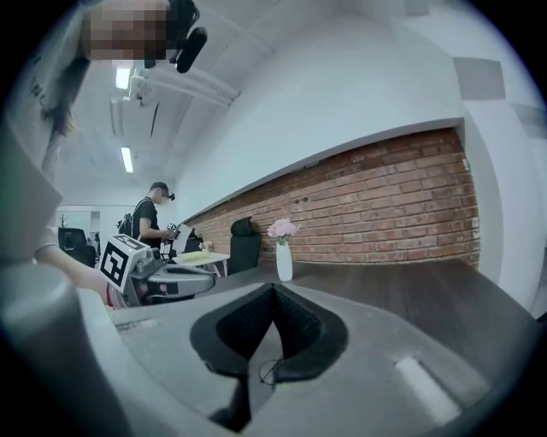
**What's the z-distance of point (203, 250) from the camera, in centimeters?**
171.7 cm.

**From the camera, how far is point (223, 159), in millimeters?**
1441 mm.

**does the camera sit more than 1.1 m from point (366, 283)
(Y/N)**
N.

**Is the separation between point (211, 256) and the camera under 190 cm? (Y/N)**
Y.

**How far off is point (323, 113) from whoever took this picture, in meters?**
0.662 m.

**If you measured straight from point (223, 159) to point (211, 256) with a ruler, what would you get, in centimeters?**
121.2 cm.

